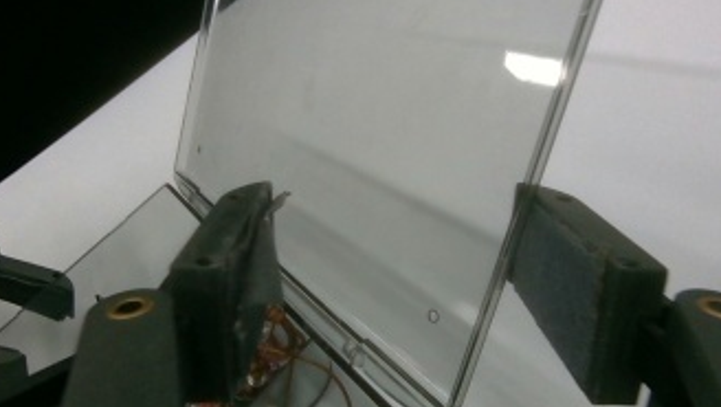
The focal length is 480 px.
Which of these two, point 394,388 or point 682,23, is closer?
point 394,388

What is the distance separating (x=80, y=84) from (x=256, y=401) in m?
0.726

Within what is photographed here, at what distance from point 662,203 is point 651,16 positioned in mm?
120

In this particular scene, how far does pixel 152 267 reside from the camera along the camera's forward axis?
0.237 m

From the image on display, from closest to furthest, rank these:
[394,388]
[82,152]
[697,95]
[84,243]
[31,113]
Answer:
1. [394,388]
2. [697,95]
3. [84,243]
4. [82,152]
5. [31,113]

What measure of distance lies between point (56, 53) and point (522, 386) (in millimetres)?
781

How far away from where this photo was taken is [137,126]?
426 mm

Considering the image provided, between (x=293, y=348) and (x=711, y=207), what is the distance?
146mm

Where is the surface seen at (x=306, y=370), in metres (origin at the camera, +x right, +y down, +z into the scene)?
(-0.019, 0.058, 0.166)

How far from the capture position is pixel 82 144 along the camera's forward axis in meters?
0.458

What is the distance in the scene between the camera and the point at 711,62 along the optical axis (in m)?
0.200

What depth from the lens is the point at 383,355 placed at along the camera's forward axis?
124 mm

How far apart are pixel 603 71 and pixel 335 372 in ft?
0.591

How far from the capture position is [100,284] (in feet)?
0.734

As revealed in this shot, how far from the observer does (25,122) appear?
0.699 metres

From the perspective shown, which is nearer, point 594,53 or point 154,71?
point 594,53

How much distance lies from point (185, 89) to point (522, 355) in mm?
388

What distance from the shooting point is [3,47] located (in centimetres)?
64.6

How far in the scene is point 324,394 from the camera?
0.562 ft

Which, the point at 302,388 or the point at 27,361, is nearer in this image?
the point at 302,388

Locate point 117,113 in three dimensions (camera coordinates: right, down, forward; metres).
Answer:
(-0.246, -0.091, 0.472)

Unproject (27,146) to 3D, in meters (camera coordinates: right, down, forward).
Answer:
(-0.514, -0.088, 0.714)

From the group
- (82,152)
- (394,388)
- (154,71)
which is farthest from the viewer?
(154,71)
